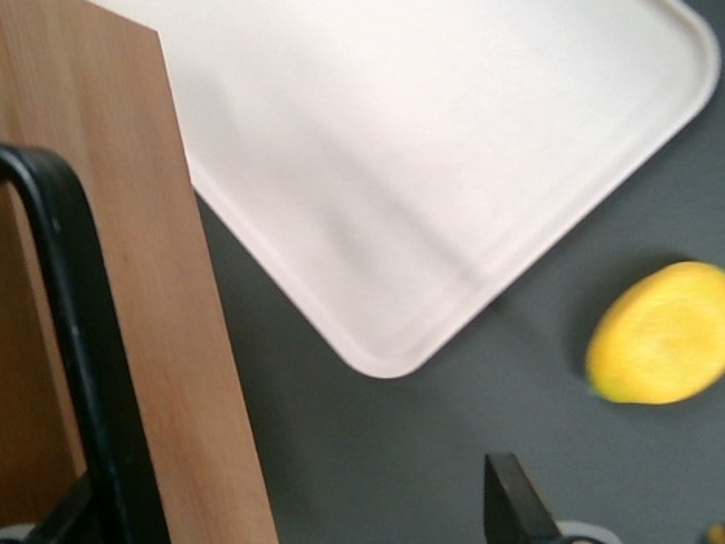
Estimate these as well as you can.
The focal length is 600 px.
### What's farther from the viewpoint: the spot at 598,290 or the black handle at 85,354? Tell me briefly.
the spot at 598,290

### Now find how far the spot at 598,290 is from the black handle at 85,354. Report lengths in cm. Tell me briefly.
Close to 29.2 centimeters.

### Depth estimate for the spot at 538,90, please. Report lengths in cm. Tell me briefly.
Roughly 33.6 centimeters from the viewpoint.

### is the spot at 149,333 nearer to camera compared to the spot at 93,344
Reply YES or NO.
NO

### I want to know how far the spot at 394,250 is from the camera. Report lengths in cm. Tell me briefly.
Around 37.2 centimeters.

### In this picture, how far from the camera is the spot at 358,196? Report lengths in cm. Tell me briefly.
Depth: 37.5 centimeters.

